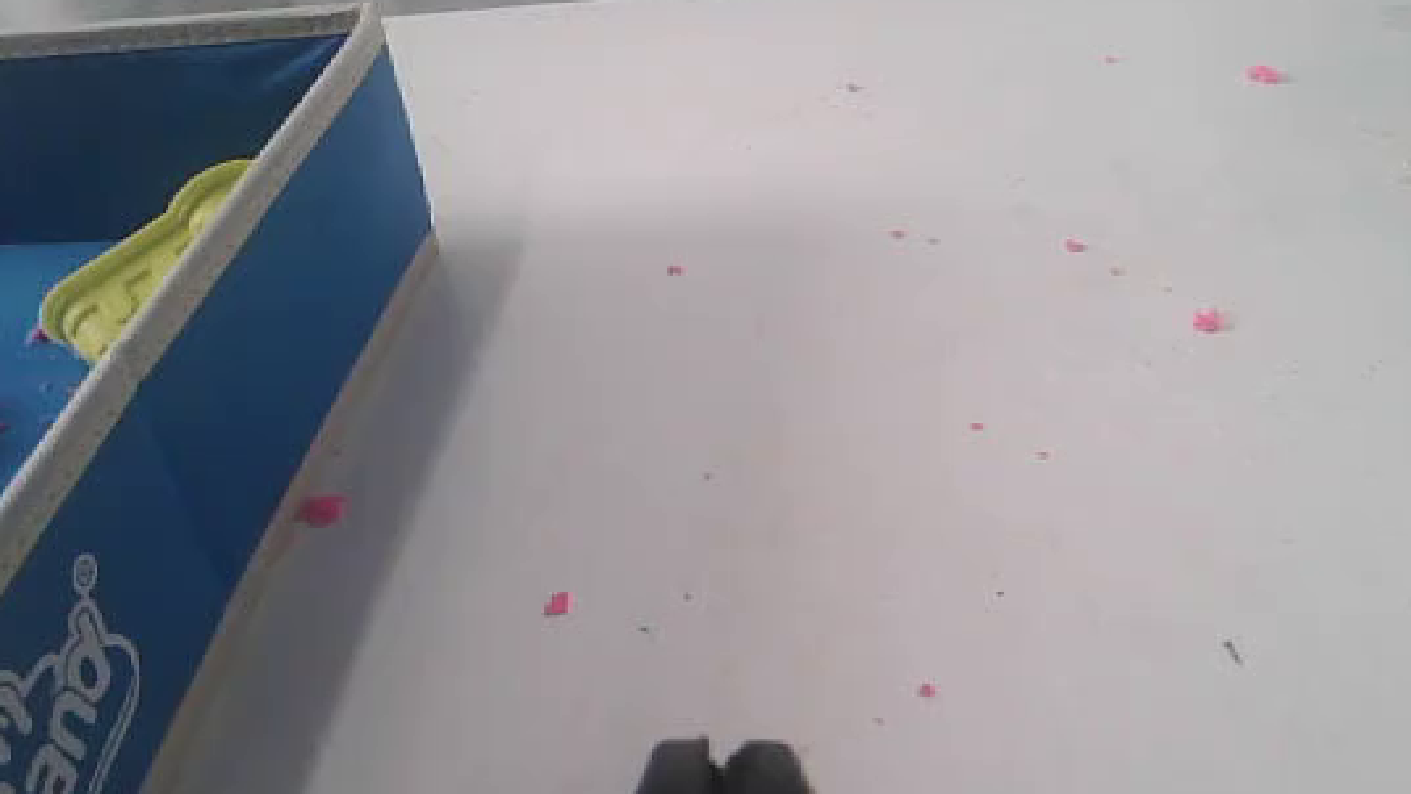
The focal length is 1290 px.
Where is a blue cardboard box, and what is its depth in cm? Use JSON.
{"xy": [187, 535], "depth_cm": 27.9}
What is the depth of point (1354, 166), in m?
0.442
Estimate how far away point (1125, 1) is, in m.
0.575
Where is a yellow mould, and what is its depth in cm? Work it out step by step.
Position in the image: (132, 266)
Edges: (58, 344), (211, 166)
Size in the image = √((211 - 58)² + (344 - 166)²) = 235 px
Actual size ≈ 7.1 cm
Depth = focal length · actual size / size in the image = 1290 · 7.1 / 235 = 39.0 cm
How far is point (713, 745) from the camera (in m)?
0.269
